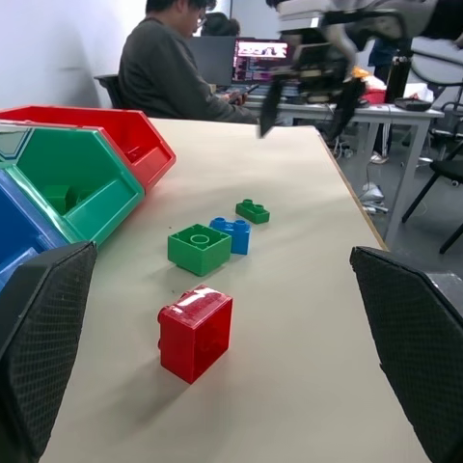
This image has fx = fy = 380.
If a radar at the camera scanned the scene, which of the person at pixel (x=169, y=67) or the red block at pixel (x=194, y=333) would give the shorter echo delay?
the red block
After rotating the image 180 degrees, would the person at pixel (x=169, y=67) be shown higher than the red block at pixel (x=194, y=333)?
no
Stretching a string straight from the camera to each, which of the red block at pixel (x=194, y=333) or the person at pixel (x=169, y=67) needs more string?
the person
